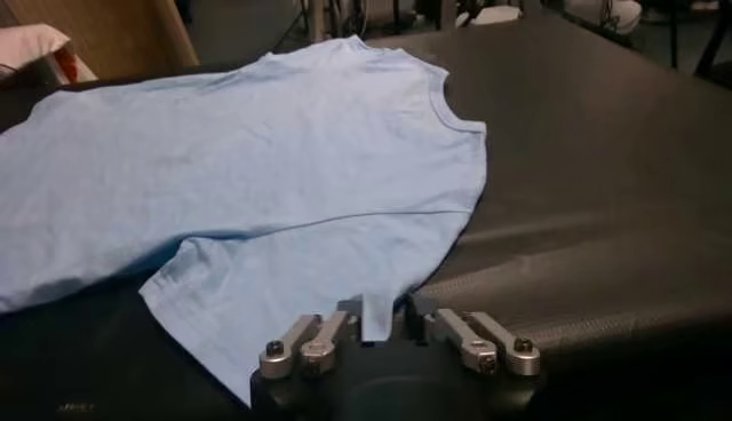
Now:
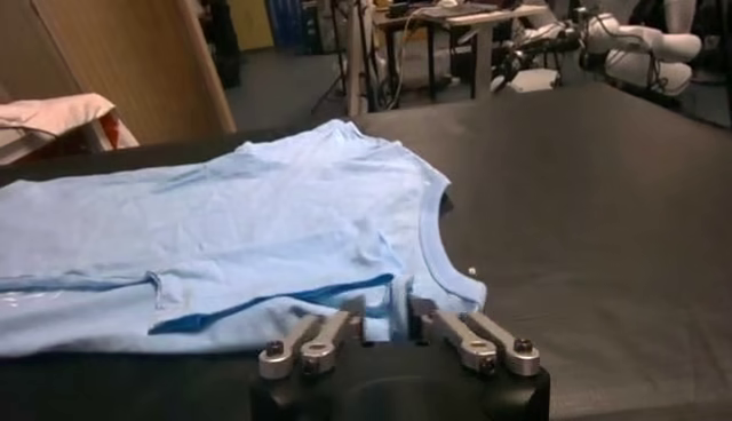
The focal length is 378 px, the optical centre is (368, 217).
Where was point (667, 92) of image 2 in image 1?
[619, 29]
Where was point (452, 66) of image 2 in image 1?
[417, 3]
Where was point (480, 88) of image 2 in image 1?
[446, 24]
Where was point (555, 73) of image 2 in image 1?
[517, 11]
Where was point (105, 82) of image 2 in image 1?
[47, 17]
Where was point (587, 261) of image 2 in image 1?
[538, 152]
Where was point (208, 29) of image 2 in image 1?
out of view
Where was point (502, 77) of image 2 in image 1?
[467, 13]
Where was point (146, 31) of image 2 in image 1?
out of view
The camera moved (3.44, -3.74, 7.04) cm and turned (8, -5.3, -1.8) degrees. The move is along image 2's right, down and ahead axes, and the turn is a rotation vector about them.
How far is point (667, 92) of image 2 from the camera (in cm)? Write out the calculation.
Match in image 1: (619, 29)
Lens distortion: small
With the camera's turn undone = (619, 29) rotated by (-8, 5.3, 1.8) degrees = (661, 89)
Shift in x = 661 − 667 = -6 px, too small to triangulate
Estimated depth ≈ 158.7 cm
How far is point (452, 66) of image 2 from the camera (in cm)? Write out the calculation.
Match in image 1: (417, 3)
Lens distortion: small
With the camera's turn undone = (417, 3) rotated by (-8, 5.3, 1.8) degrees = (454, 67)
Shift in x = 454 − 452 = 2 px, too small to triangulate
Estimated depth ≈ 369.1 cm
